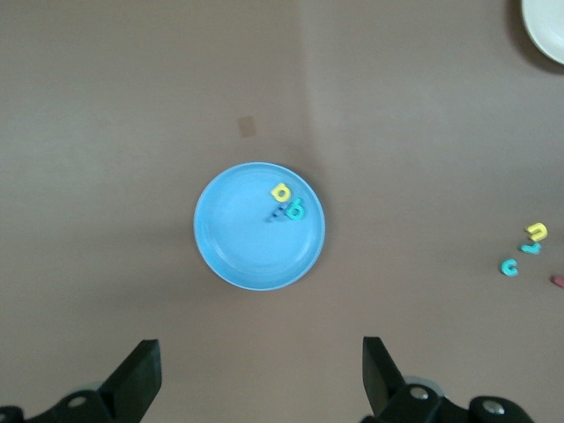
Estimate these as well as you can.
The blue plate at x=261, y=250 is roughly 7.8 inches across.
